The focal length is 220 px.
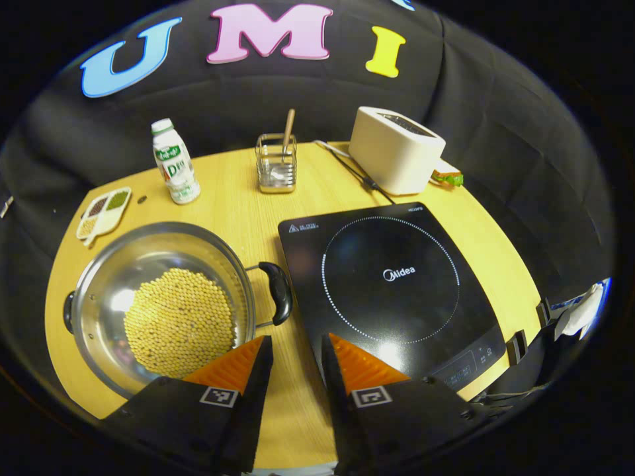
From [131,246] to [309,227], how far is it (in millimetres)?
265

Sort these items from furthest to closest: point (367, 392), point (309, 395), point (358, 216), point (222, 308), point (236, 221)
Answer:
point (236, 221) → point (358, 216) → point (222, 308) → point (309, 395) → point (367, 392)

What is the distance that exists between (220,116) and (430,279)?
2.213 ft

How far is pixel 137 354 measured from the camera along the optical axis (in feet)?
0.54

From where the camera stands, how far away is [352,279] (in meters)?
0.23

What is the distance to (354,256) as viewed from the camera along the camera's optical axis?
9.78 inches

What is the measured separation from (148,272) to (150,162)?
48.6cm

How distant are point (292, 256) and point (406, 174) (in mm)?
289

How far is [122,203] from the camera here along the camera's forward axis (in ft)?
1.08

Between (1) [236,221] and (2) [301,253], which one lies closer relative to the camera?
(2) [301,253]

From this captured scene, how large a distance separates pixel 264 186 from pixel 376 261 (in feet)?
0.87

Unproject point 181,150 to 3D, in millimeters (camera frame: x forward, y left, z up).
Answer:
(288, 234, 180)

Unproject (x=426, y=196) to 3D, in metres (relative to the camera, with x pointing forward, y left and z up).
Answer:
(0.428, -0.250, 0.108)

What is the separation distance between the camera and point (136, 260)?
233mm

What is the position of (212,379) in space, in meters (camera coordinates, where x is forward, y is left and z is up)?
(0.074, 0.050, -0.082)

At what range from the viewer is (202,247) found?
249 millimetres

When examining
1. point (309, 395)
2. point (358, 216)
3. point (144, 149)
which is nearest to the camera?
point (309, 395)

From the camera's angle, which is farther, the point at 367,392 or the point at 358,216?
the point at 358,216

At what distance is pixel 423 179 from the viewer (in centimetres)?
38.4

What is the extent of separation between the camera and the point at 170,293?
241mm

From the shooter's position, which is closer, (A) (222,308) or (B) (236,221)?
(A) (222,308)

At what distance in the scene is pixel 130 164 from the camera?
43.3 cm

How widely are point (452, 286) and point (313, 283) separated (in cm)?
17.8
